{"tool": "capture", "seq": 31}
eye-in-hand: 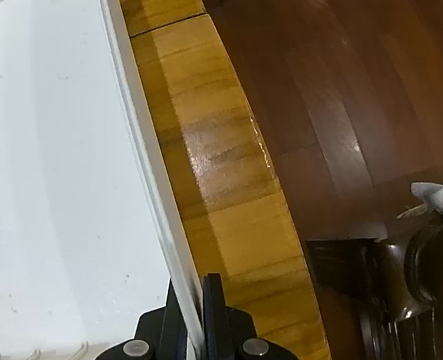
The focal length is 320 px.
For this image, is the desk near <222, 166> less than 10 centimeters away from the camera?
No
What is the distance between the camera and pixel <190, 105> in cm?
18.2
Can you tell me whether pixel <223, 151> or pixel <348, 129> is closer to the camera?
pixel <223, 151>
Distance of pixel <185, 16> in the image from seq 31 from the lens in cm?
19.5
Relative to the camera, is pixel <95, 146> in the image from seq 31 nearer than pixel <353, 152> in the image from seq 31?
Yes
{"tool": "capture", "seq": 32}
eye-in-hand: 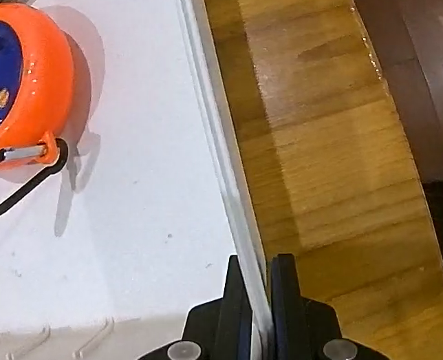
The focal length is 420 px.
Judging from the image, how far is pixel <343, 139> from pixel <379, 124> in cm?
1.7
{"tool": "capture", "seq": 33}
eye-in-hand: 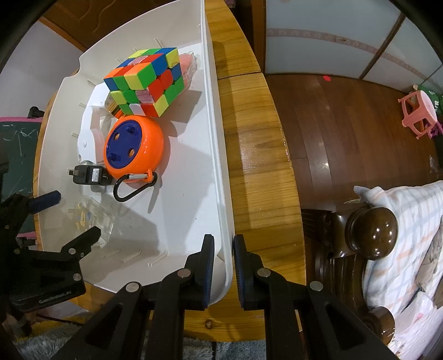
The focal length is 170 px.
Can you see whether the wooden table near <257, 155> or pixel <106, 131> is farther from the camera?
pixel <106, 131>
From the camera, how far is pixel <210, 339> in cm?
16.2
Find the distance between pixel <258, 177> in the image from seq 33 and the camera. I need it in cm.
16.1
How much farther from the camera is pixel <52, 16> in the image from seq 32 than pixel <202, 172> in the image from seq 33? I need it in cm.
2.7
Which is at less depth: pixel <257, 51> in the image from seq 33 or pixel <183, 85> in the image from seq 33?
pixel <183, 85> in the image from seq 33
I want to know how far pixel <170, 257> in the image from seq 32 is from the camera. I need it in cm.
17.6
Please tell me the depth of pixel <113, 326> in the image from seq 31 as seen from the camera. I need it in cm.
15.8
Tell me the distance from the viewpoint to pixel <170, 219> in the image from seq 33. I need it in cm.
16.8
